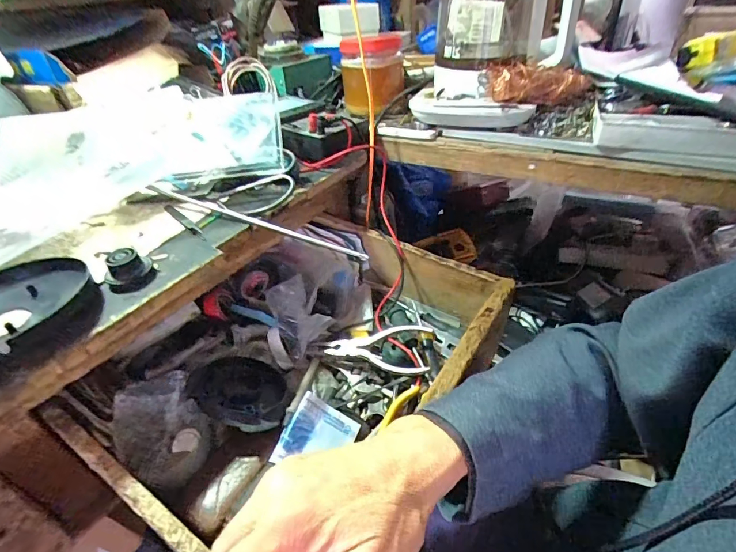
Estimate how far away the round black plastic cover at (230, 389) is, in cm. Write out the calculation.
Opposite edges: (185, 391), (287, 391)
Actual span parallel to the image plane ≈ 10.6 cm
Apparent span = 287 − 185 = 102 px
Focal length ≈ 420 px
Distance from the camera = focal length × actual span ÷ apparent span = 420 × 10.6 ÷ 102 = 43.6 cm
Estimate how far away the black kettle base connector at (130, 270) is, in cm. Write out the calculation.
Opposite edges: (106, 273), (157, 273)
Actual span parallel to the image plane ≈ 4.5 cm
Apparent span = 157 − 106 = 51 px
Distance from the camera = focal length × actual span ÷ apparent span = 420 × 4.5 ÷ 51 = 37.1 cm
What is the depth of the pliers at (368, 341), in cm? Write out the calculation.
Opposite edges: (326, 354), (428, 367)
Actual span parallel to the image plane ≈ 12.0 cm
Apparent span = √((428 − 326)² + (367 − 354)²) = 103 px
Distance from the camera = focal length × actual span ÷ apparent span = 420 × 12.0 ÷ 103 = 48.9 cm
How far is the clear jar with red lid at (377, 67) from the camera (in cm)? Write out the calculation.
Opposite edges: (378, 33), (378, 114)
Actual span parallel to the image plane ≈ 12.1 cm
Apparent span = 114 − 33 = 81 px
Distance from the camera = focal length × actual span ÷ apparent span = 420 × 12.1 ÷ 81 = 62.7 cm
